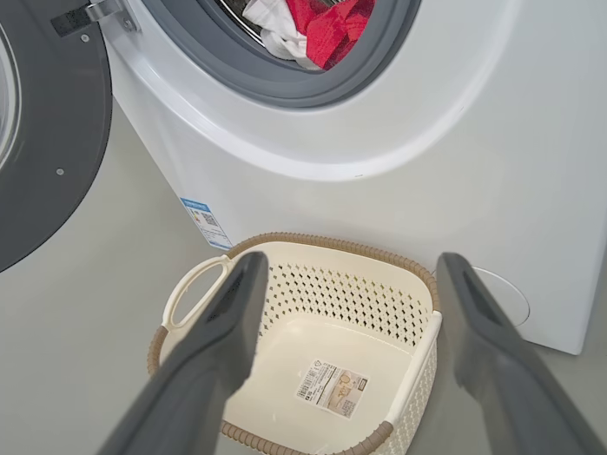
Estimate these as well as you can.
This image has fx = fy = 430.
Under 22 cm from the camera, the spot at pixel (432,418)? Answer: No
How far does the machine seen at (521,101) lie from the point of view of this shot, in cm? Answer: I'd say 28.0 cm.
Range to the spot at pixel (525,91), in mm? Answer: It's roughly 274 mm from the lens.
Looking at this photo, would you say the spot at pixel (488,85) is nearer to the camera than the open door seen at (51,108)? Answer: Yes
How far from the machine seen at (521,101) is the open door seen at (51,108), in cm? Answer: approx 45.9 cm
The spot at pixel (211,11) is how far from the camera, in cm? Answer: Estimated at 49.5 cm.
